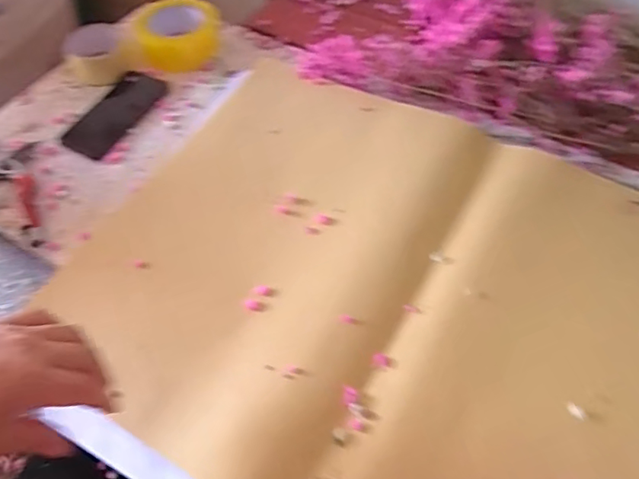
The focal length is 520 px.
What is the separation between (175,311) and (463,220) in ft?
1.046

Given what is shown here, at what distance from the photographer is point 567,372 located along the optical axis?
488 millimetres

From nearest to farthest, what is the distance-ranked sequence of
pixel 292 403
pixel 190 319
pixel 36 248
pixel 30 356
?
pixel 30 356 → pixel 292 403 → pixel 190 319 → pixel 36 248

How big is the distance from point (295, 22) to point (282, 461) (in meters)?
0.661

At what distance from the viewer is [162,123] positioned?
68.9 centimetres

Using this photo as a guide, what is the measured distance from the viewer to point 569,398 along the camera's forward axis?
18.70 inches

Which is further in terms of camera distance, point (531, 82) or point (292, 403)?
point (531, 82)

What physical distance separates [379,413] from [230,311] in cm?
16.8

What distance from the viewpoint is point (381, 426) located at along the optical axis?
45.2 cm

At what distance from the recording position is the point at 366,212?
576 millimetres

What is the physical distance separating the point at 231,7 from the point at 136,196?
77.8 cm

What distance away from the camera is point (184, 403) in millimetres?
450

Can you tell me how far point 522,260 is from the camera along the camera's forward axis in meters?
0.550

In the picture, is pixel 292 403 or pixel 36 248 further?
pixel 36 248

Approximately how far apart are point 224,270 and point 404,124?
0.296 metres

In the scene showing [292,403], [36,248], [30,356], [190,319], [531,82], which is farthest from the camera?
[531,82]

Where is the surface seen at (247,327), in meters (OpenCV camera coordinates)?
(-0.070, 0.085, 0.496)

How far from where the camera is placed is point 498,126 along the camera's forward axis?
690mm

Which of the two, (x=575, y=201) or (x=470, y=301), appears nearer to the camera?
(x=470, y=301)

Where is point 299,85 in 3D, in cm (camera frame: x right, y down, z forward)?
(-2.9, -21.3, 70.8)

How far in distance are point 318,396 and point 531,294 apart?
23.4 centimetres

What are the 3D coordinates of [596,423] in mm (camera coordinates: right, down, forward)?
(231, 155, 464)

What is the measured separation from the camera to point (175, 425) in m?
0.440
